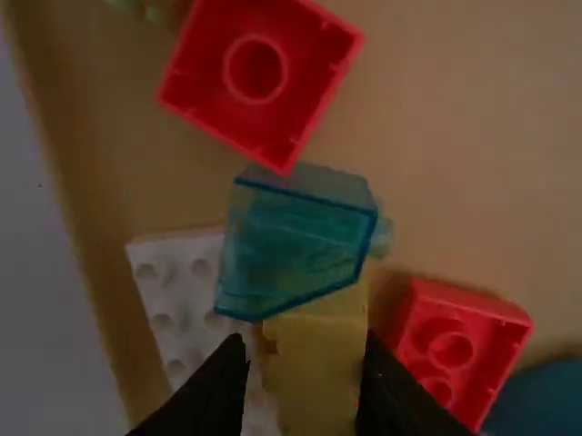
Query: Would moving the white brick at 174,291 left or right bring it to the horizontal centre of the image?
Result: right
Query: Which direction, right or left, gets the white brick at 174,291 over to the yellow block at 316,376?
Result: right
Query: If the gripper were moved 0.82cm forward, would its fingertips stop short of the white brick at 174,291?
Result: yes
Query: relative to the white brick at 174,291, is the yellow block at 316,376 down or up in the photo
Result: down
